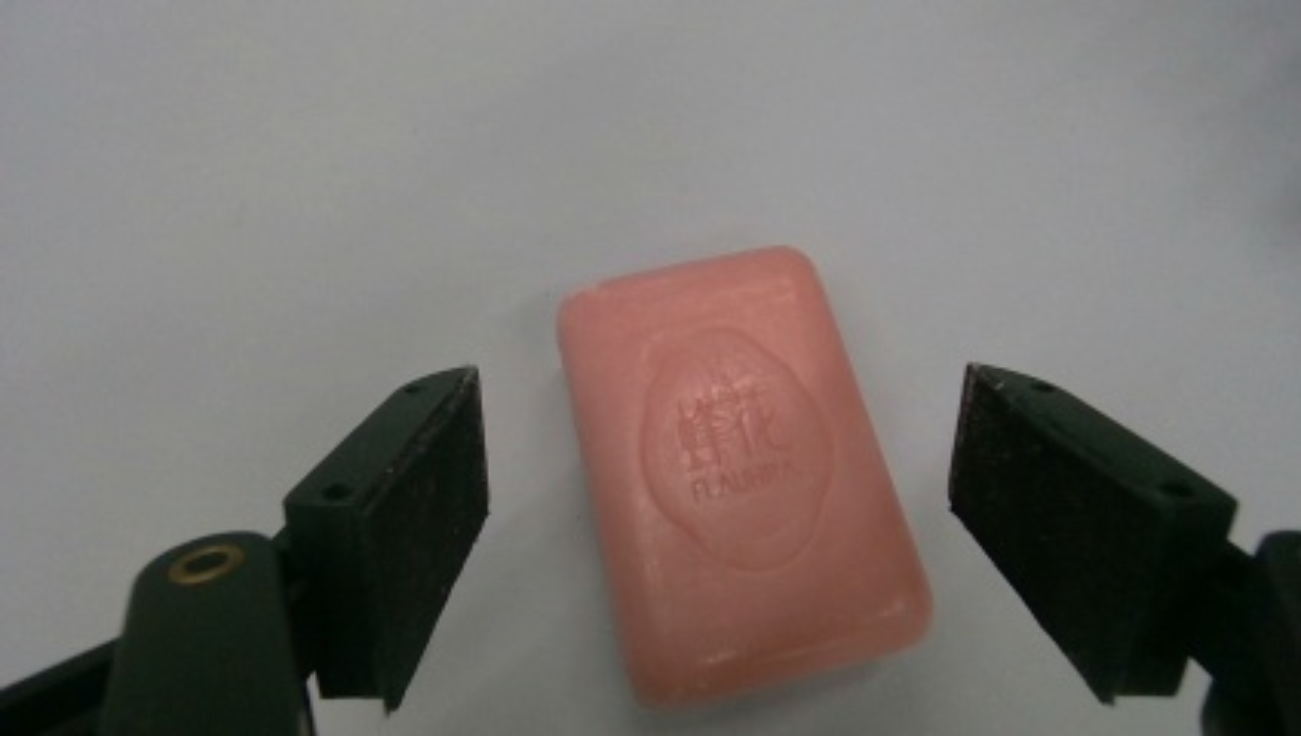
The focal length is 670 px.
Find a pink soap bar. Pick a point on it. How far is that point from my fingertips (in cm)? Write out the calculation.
Where the fingertips would meet: at (707, 412), depth: about 11.4 cm
Pink soap bar: at (771, 590), depth: about 11.0 cm
Ahead = object depth - fingertip depth = 11.0 - 11.4 = -0.4 cm
Right of the fingertips: about 1.0 cm
Down from the fingertips: about 2.9 cm
Distance = sqrt(ahead^2 + right^2 + down^2) = sqrt((-0.4)^2 + 1.0^2 + 2.9^2) = 3.1 cm
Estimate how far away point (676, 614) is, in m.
0.11
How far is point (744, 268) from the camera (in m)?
0.13
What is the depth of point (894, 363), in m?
0.15
